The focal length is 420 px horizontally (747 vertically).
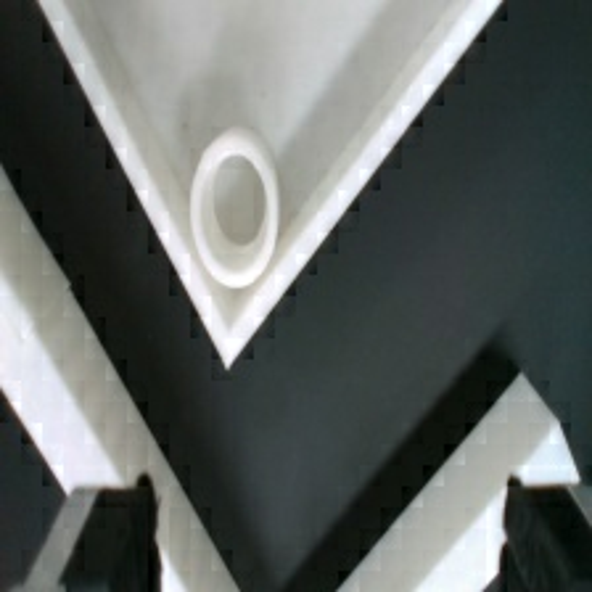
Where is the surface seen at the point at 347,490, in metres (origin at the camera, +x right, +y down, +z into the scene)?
(0.023, 0.056, 0.207)

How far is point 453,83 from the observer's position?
17.7 centimetres

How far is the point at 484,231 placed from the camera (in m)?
0.189

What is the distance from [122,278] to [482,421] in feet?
0.562

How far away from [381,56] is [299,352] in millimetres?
81

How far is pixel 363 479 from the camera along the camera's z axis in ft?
0.679

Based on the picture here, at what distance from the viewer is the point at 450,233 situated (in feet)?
0.617

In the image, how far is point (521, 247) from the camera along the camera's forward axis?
19.1 centimetres

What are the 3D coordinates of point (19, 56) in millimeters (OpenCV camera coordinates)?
(-113, -53, 169)

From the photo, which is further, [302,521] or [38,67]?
[302,521]

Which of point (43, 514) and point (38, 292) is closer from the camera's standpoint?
point (38, 292)

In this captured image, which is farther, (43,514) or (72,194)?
(43,514)

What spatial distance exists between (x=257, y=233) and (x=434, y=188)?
79mm

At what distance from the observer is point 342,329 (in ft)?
0.635

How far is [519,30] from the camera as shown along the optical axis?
17.5 cm

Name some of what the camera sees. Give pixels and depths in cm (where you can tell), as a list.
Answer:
- slab (318, 80): 17.4 cm
- round ring (233, 207)

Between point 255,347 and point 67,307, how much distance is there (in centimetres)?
8.0

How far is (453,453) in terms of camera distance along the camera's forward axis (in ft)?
0.675
